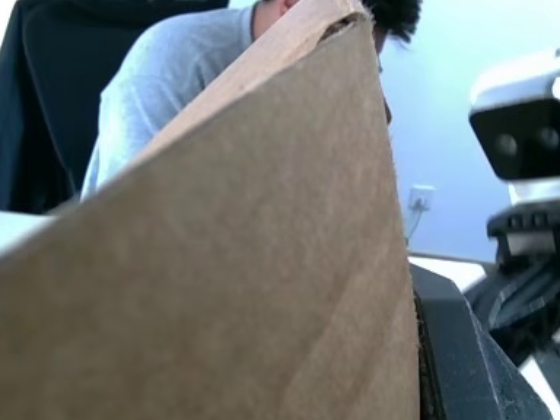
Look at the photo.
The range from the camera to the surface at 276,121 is 6.0 centimeters.
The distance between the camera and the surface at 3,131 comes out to 99.0 centimeters.
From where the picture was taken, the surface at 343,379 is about 6.7 centimeters away.
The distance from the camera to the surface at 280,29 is 11.2 centimeters.
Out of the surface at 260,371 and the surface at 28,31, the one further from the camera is the surface at 28,31.
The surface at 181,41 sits 90.8 centimeters from the camera.
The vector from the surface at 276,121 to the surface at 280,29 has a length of 5.8 centimeters.
